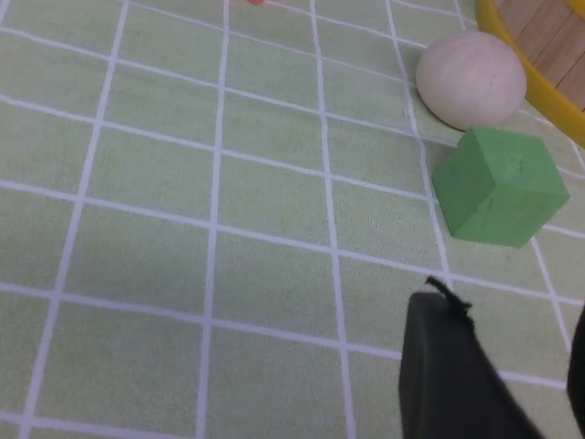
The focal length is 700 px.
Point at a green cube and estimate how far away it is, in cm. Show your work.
Location: (501, 192)
Edge pixels: (450, 233), (542, 141)
Span in pixels = √((542 - 450)² + (233 - 141)²) = 130 px
Real span ≈ 5.5 cm
Distance = focal length · real span / span in pixels = 700 · 5.5 / 130 = 29.6 cm
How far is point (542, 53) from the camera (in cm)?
37.6
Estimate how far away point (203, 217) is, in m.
0.258
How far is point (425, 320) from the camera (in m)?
0.103
